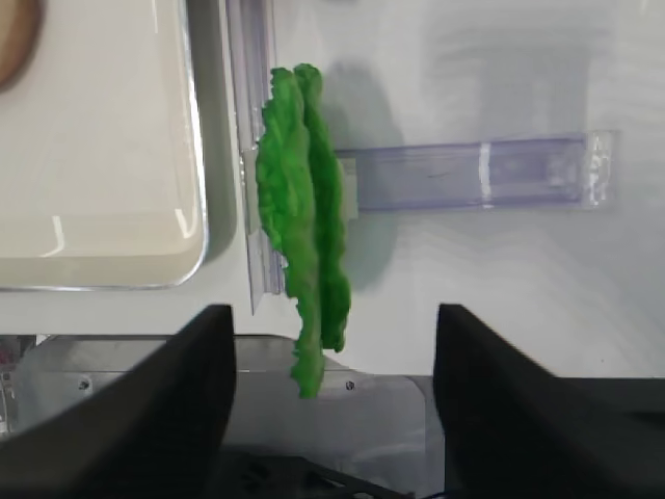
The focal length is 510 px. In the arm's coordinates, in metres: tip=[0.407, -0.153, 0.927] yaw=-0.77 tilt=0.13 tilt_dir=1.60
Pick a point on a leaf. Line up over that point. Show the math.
Leaf: at (304, 219)
Spot straight below the gripper: (346, 270)
Offset right in the picture ≈ -0.010 m
Offset up in the picture ≈ 0.022 m
Picture right, in the arm's axes = (cos(yaw), sin(yaw)) = (cos(-0.77), sin(-0.77)) = (0.718, -0.696)
Picture up, in the arm's axes = (-sin(yaw), cos(yaw)) = (0.696, 0.718)
Move = offset right × picture right + offset up × picture up = -0.010 × (0.718, -0.696) + 0.022 × (0.696, 0.718) = (0.008, 0.023) m
Goal = tip + move = (0.407, -0.153) + (0.008, 0.023) = (0.415, -0.130) m
Length of the move = √(0.008² + 0.023²) = 0.024 m
Lined up to begin with (within 0.02 m)? 0.024 ≥ 0.02, so no
